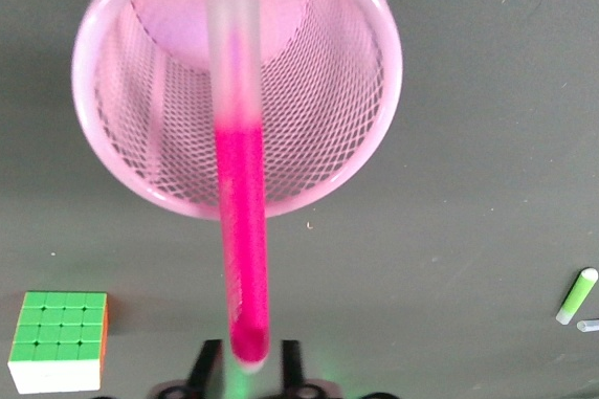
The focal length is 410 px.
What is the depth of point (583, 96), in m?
0.252
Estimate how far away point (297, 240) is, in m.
0.319
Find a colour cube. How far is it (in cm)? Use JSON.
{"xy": [59, 339], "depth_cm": 29.6}
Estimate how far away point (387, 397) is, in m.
0.112
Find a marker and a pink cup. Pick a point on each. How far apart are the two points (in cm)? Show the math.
Marker: at (242, 235), depth ≈ 12.1 cm
Pink cup: at (359, 130), depth ≈ 13.3 cm
Gap across the image ≈ 5.1 cm
Depth gap = 13.3 − 12.1 = 1.2 cm
Straight-line distance = √(gap across the image² + depth gap²) = √(5.1² + 1.2²) = 5.2 cm
